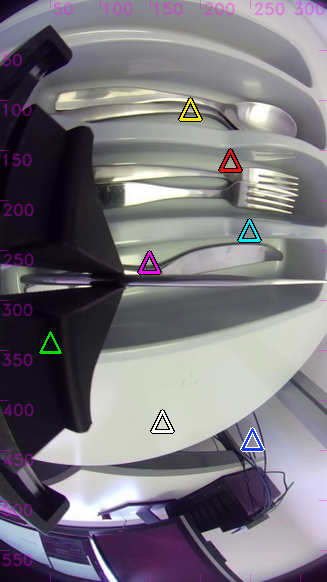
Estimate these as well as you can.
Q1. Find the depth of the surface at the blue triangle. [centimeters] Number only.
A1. 63

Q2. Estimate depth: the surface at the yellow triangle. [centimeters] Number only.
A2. 12

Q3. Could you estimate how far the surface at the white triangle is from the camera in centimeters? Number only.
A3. 22

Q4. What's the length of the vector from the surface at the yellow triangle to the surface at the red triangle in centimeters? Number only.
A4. 5

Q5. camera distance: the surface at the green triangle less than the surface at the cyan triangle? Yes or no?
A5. yes

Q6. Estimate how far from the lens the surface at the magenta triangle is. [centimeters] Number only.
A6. 15

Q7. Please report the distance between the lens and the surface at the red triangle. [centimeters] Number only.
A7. 14

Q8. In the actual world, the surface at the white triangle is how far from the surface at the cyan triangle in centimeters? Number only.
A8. 24

